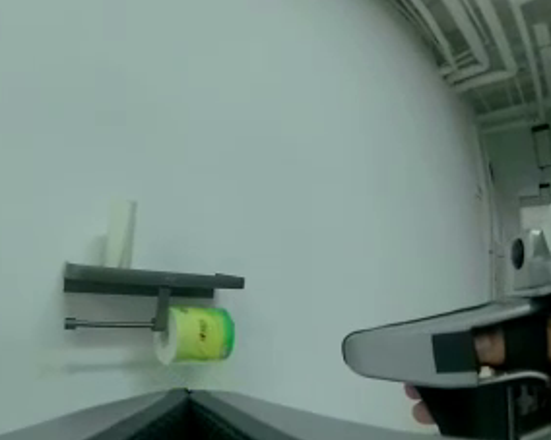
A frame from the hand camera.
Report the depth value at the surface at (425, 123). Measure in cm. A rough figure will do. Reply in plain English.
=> From the lens, the surface at (425, 123) is about 143 cm away.
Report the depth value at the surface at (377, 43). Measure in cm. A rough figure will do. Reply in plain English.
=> From the lens, the surface at (377, 43) is about 125 cm away.
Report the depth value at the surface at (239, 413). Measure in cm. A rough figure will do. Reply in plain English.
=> From the lens, the surface at (239, 413) is about 8 cm away.
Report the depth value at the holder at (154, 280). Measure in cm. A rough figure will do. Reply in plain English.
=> From the lens, the holder at (154, 280) is about 37 cm away.
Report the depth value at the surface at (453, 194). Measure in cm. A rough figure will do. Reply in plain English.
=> From the lens, the surface at (453, 194) is about 155 cm away.
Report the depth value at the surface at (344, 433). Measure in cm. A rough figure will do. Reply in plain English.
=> From the lens, the surface at (344, 433) is about 7 cm away.
